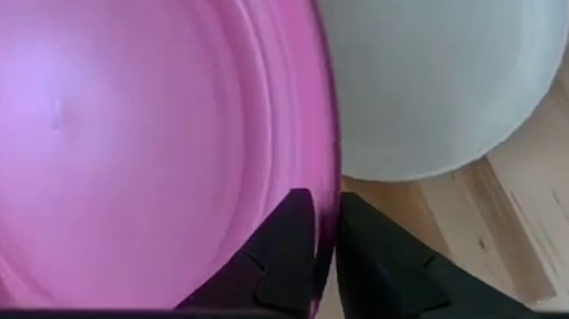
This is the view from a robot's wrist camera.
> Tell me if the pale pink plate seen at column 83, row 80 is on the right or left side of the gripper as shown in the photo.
Left.
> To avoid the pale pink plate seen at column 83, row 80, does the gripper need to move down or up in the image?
Down.
